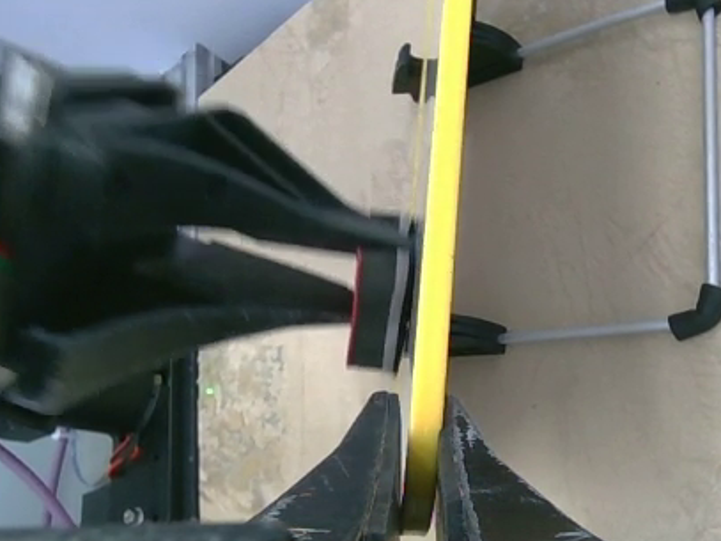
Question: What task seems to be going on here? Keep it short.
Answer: Pressing or wiping a block against an upright panel

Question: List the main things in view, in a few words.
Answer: Black gripper fingers, dark block, yellow-edged panel, metal-rod stand, tabletop

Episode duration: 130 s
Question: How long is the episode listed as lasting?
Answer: 130 s

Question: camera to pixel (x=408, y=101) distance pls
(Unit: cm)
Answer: 41.3

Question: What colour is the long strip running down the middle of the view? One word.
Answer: Yellow

